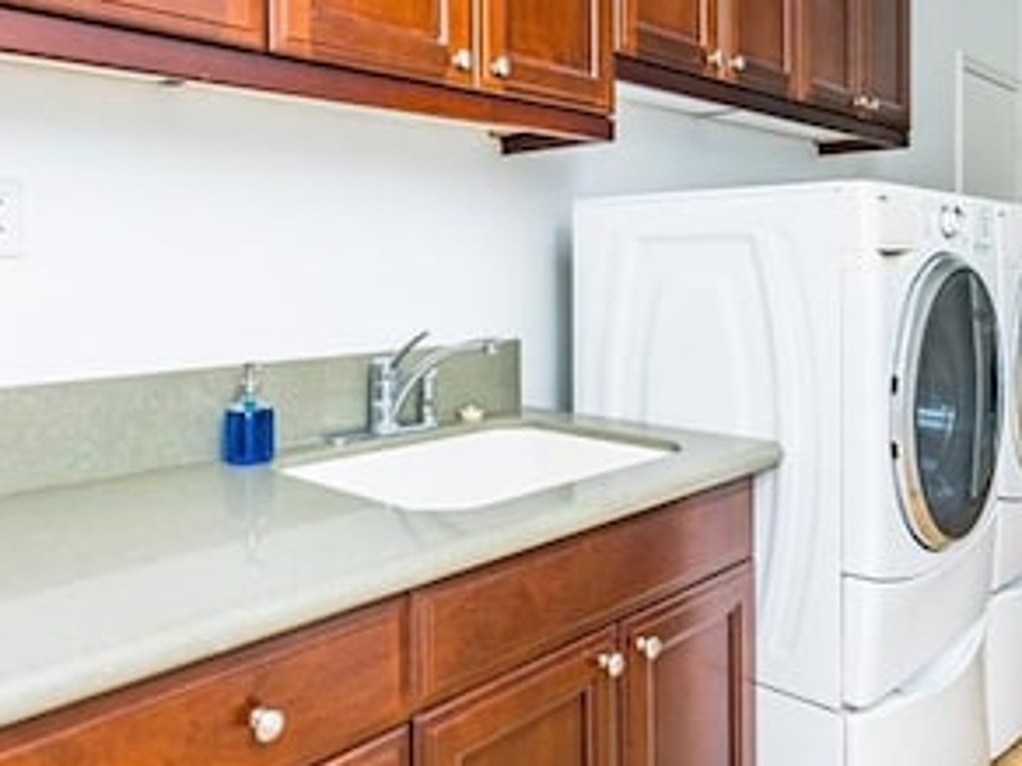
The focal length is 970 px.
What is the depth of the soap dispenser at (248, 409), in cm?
160.3
